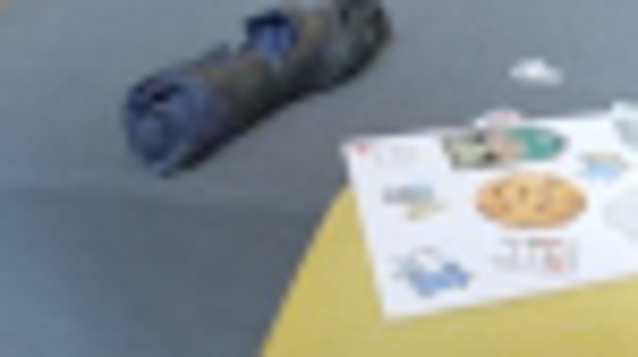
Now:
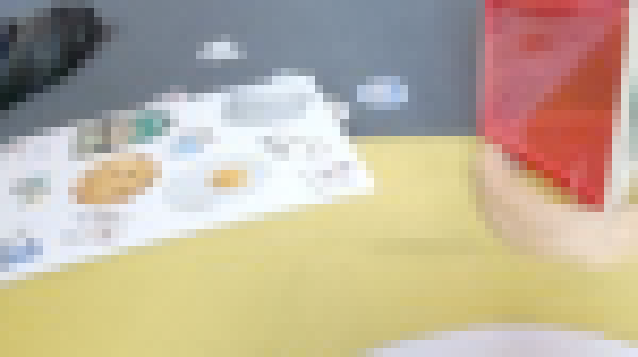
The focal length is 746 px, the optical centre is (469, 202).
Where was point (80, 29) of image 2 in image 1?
[370, 28]
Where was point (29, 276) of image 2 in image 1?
[467, 306]
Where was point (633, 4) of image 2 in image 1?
out of view
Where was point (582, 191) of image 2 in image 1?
out of view
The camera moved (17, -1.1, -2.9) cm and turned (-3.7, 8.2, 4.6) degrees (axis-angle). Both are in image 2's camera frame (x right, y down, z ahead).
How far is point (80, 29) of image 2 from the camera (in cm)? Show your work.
In image 1: (370, 28)
Lens distortion: too large to triangulate
Depth by eye ≈ 57.7 cm
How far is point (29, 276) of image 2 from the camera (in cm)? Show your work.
In image 1: (467, 306)
Lens distortion: too large to triangulate
Depth by eye ≈ 31.5 cm
